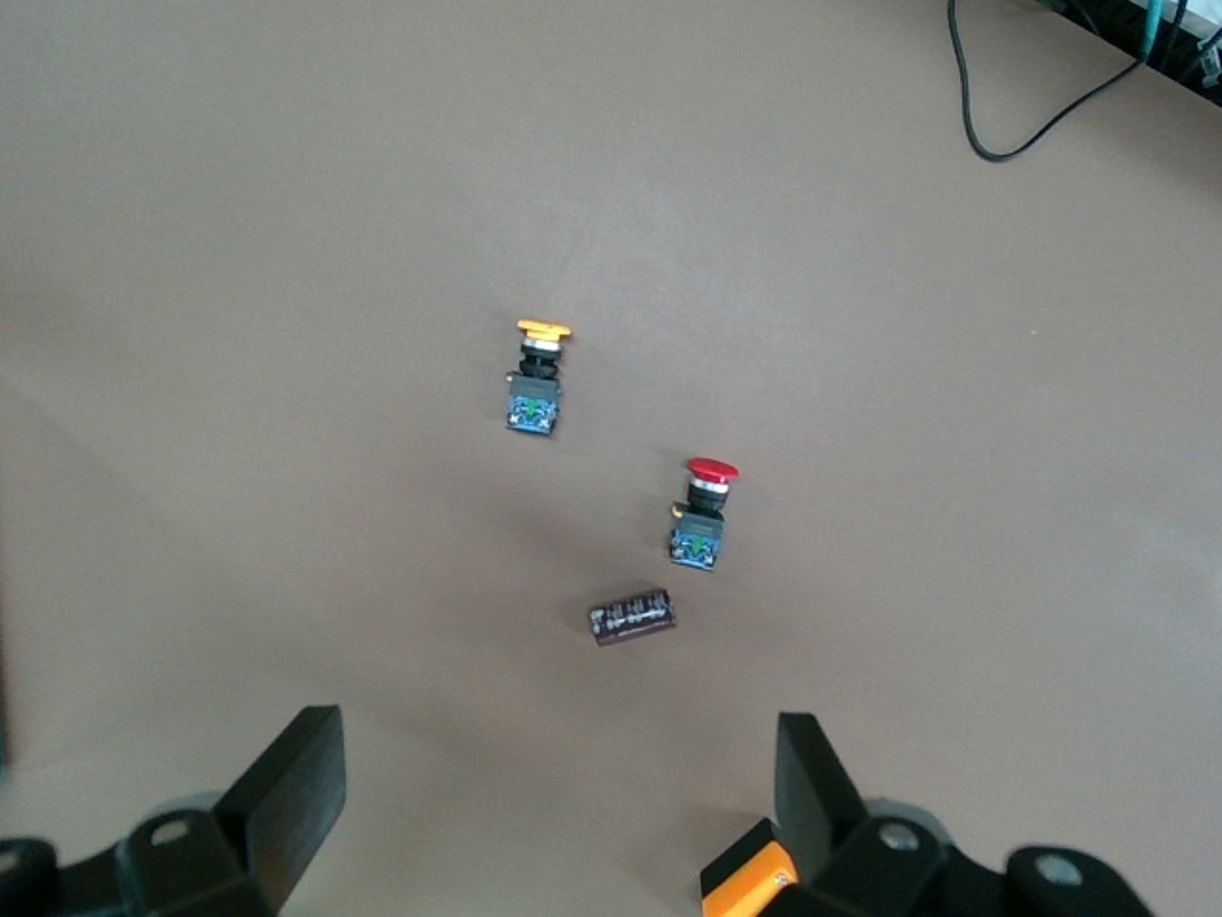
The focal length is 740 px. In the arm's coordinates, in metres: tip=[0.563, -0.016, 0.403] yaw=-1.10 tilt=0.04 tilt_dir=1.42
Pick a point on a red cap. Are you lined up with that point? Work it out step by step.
Red cap: pixel (707, 469)
Going straight down, the gripper lands at: (614, 490)
Error right in the image ≈ 0.069 m
Error up in the image ≈ 0.018 m
Image right, in the arm's axes = (cos(yaw), sin(yaw)) = (cos(-1.10), sin(-1.10)) = (0.454, -0.891)
Image up, in the arm's axes = (-sin(yaw), cos(yaw)) = (0.891, 0.454)
Move = error right × image right + error up × image up = 0.069 × (0.454, -0.891) + 0.018 × (0.891, 0.454) = (0.047, -0.053) m
New position = tip + move = (0.563, -0.016) + (0.047, -0.053) = (0.610, -0.069) m
Length of the move = √(0.047² + (-0.053)²) = 0.071 m
Lined up (within 0.02 m)? 0.071 ≥ 0.02, so no
